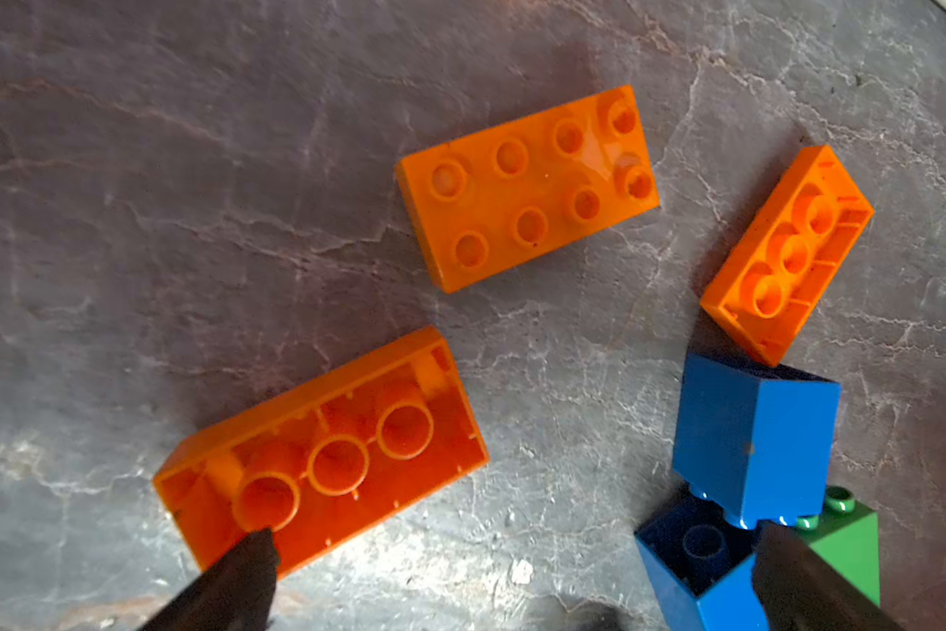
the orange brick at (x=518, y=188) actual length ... 2.5 inches.
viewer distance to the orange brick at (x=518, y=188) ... 4.8 inches.
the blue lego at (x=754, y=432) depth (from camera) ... 5.4 inches.
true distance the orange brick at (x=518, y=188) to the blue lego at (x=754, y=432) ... 3.6 inches.
